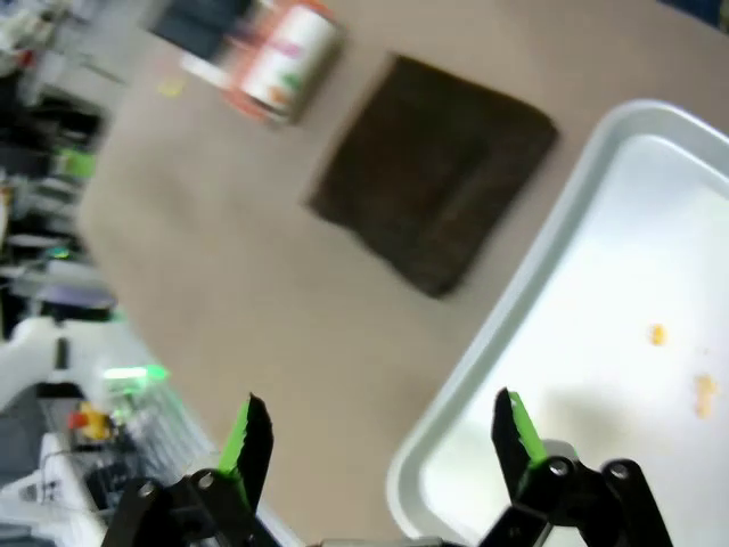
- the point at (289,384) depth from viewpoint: 0.361 metres.
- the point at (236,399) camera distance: 0.391 metres.
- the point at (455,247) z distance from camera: 0.291 metres.
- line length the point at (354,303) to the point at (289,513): 0.207 metres.
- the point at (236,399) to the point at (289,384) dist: 0.073 metres.
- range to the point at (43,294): 1.749 metres.
